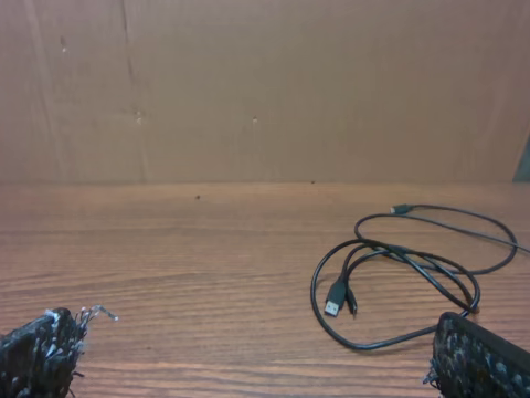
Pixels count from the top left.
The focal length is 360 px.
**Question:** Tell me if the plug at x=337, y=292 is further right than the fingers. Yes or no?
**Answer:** Yes.

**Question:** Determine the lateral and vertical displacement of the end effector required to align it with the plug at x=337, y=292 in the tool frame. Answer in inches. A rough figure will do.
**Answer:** 3 right, 7 down

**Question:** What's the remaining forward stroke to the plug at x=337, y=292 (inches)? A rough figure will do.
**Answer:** 9

